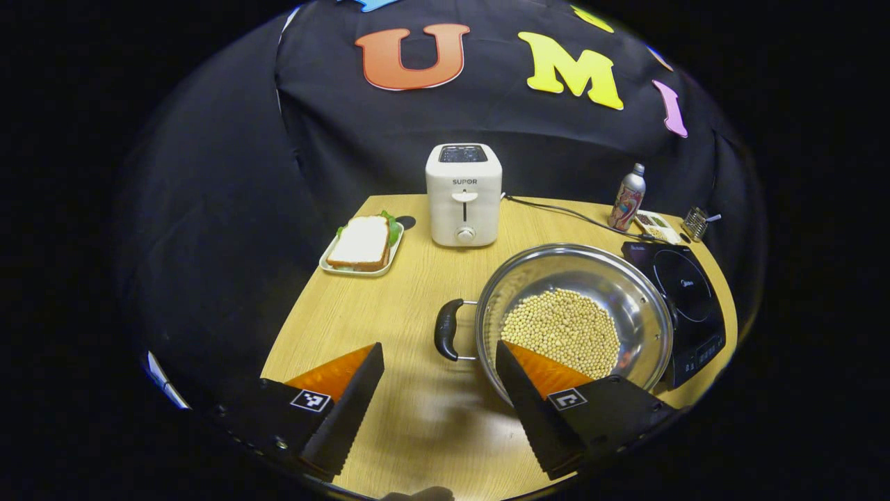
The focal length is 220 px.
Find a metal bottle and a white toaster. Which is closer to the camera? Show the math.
Metal bottle: at (622, 207), depth ≈ 37.5 cm
White toaster: at (464, 172), depth ≈ 30.1 cm
Compare the depths: 30.1 < 37.5
Closer to the camera: white toaster
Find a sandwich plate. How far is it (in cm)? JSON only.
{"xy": [329, 268], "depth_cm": 34.1}
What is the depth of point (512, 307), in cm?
28.8
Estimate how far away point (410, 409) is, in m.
0.19
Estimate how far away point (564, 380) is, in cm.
8.3
